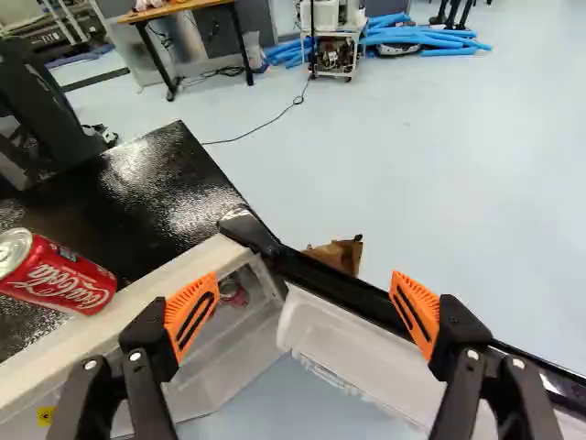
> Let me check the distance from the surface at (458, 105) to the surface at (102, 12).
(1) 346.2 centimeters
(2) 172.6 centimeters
1
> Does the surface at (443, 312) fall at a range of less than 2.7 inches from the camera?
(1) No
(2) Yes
1
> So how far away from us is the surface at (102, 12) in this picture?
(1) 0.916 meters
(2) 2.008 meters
2
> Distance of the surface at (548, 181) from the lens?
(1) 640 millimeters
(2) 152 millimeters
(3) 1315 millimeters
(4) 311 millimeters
3
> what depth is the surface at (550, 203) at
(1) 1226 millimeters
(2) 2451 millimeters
1
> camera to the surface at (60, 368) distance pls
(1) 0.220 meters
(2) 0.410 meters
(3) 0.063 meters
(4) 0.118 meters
1
